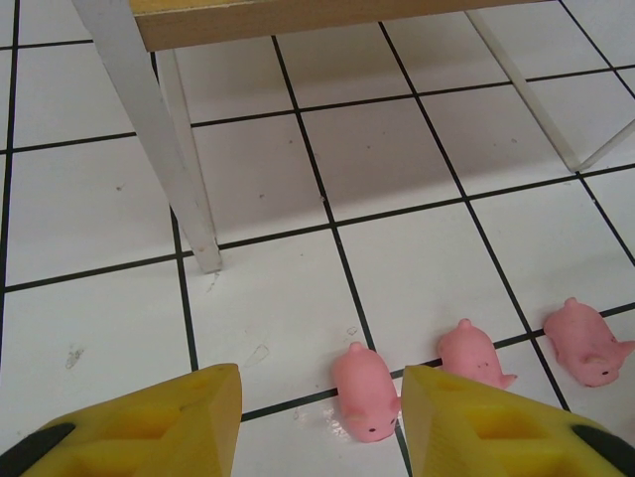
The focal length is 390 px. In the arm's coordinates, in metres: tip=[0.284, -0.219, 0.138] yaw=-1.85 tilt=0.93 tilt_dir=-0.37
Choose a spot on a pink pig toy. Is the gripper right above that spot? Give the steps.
Pink pig toy: at (587, 348)
Spot straight below the gripper: (289, 413)
Error right in the picture ≈ 0.163 m
Error up in the picture ≈ 0.032 m
Picture right, in the arm's axes = (cos(yaw), sin(yaw)) = (cos(-1.85), sin(-1.85)) = (-0.276, -0.961)
Picture up, in the arm's axes = (-sin(yaw), cos(yaw)) = (0.961, -0.276)
Move = error right × picture right + error up × picture up = 0.163 × (-0.276, -0.961) + 0.032 × (0.961, -0.276) = (-0.014, -0.165) m
Goal = tip + move = (0.284, -0.219) + (-0.014, -0.165) = (0.270, -0.384) m
Length of the move = √((-0.014)² + (-0.165)²) = 0.166 m
Lined up (within 0.02 m)? 0.166 ≥ 0.02, so no
